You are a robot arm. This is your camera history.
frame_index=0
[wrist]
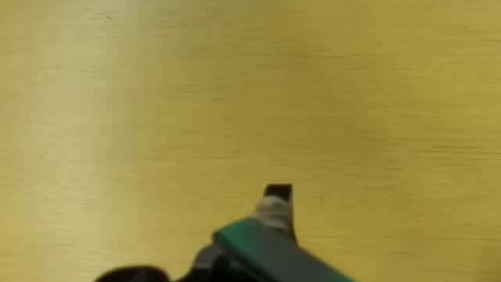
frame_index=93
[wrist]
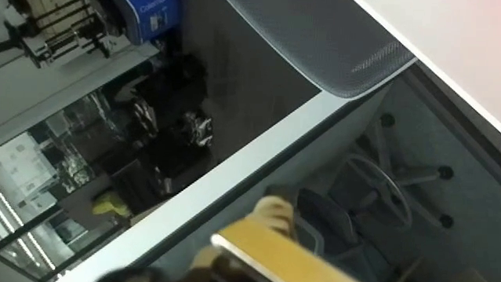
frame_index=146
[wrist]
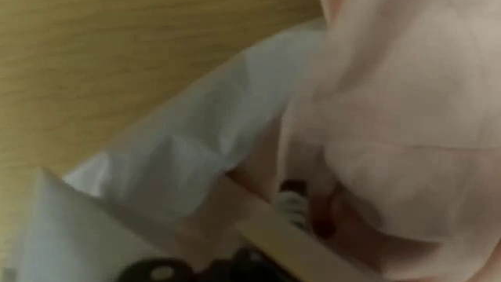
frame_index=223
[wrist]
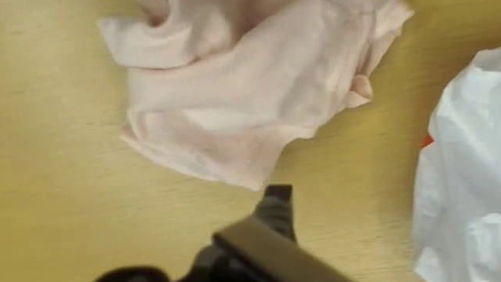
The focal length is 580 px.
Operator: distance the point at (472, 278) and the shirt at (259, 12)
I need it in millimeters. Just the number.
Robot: 245
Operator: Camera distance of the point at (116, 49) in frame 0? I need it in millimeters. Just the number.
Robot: 413
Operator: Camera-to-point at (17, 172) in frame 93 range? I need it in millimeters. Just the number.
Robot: 5389
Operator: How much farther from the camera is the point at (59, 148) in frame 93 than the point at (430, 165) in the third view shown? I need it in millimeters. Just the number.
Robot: 5346
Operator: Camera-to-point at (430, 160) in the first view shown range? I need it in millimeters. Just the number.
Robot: 351
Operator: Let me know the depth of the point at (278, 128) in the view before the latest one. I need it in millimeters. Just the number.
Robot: 168
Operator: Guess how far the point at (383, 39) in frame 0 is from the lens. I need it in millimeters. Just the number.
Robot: 348
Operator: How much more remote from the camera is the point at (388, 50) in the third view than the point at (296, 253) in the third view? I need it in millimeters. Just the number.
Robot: 34
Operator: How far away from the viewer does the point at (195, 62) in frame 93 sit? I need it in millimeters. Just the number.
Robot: 5338
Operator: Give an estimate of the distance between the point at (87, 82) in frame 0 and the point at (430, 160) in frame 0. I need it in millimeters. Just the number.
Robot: 243
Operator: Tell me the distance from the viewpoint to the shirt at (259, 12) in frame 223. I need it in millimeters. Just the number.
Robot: 421
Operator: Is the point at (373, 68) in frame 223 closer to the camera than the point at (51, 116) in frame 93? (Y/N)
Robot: Y.
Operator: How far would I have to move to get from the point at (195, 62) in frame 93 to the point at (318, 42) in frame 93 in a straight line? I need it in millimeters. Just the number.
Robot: 4674
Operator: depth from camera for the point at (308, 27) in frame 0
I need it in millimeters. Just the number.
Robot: 364
